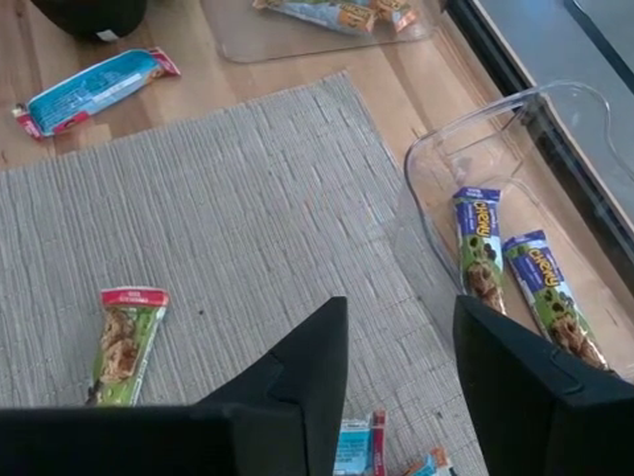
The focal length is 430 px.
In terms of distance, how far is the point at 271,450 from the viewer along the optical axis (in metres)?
0.047

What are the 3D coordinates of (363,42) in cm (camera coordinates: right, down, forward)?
(4.9, -20.1, 44.0)

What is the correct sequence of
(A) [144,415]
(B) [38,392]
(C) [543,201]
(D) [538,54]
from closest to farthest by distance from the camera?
1. (A) [144,415]
2. (B) [38,392]
3. (C) [543,201]
4. (D) [538,54]

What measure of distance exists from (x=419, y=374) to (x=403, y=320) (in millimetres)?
42

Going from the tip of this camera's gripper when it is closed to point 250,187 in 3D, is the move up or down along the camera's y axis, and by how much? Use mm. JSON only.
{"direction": "up", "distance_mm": 62}

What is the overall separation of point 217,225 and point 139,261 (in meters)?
0.063

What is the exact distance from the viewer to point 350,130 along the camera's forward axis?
396 mm

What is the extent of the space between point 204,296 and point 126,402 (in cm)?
8.5

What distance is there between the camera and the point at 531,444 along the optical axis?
6.3 centimetres

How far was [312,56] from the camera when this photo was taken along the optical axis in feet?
1.416

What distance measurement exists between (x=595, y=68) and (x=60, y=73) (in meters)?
2.025

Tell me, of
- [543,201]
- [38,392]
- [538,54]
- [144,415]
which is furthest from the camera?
[538,54]

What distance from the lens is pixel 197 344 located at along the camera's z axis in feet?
1.041

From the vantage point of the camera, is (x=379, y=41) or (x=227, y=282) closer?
(x=227, y=282)

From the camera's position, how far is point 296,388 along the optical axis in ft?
0.206

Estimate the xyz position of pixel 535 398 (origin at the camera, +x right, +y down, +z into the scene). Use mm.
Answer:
(33, 24, 61)

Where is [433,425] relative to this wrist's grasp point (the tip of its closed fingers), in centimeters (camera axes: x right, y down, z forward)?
(6.2, 11.4, 19.1)

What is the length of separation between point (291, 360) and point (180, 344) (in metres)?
0.268

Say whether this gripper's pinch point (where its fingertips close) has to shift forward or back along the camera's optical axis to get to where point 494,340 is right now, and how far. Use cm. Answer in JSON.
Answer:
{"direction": "back", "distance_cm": 3.3}

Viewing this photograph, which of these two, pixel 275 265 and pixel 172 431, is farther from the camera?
pixel 275 265

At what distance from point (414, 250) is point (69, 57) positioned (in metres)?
0.358

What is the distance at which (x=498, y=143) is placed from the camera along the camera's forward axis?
1.303 feet

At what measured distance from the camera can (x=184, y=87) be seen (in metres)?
0.406

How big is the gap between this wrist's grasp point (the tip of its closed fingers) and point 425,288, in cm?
24.0

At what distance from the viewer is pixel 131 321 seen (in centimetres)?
30.5

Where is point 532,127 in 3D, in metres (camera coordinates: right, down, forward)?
(0.210, -0.107, 0.399)

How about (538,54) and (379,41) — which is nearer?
(379,41)
